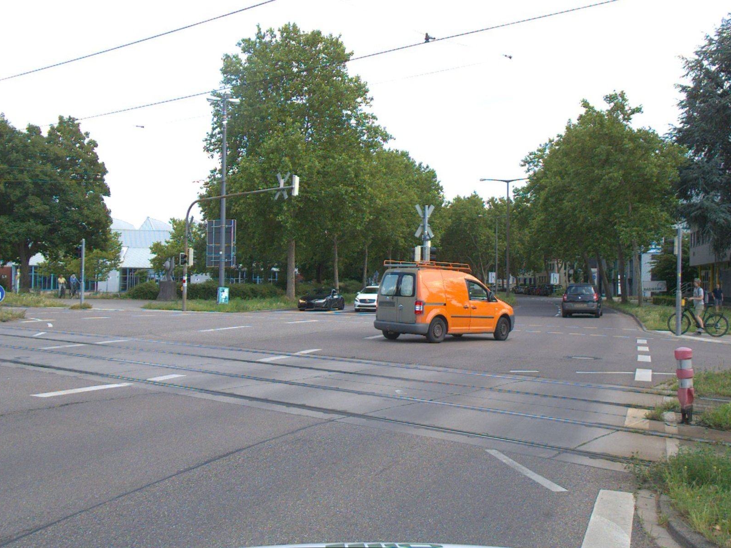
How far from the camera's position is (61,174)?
5468cm

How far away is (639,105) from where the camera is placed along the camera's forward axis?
44289 mm

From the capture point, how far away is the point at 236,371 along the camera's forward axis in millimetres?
12402

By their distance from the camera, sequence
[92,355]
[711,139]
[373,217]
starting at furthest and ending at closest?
[373,217] > [711,139] > [92,355]

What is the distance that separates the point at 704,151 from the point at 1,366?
45.1 meters

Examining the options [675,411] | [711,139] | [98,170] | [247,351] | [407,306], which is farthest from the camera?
[98,170]

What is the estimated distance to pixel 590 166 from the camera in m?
45.1

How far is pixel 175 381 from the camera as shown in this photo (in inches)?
438

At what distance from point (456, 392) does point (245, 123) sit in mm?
39674

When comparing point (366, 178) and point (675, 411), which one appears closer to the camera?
point (675, 411)

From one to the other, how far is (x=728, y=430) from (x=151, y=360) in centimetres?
970

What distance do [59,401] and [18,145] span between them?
46.9 m

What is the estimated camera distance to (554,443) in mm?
7369

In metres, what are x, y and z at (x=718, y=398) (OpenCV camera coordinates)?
(4.92, 1.65, 10.43)

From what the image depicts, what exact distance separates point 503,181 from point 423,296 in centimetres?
5454

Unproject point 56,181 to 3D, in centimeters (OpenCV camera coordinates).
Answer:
(-2168, -619, 5110)

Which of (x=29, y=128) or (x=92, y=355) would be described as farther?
(x=29, y=128)

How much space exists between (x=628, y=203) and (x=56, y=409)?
42179 millimetres

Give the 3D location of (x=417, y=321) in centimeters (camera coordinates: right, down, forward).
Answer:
(126, 109, 1788)

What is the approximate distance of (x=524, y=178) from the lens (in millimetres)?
70427

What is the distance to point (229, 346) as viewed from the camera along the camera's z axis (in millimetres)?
16833

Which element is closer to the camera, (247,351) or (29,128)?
(247,351)

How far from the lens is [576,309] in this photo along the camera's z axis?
35.3m
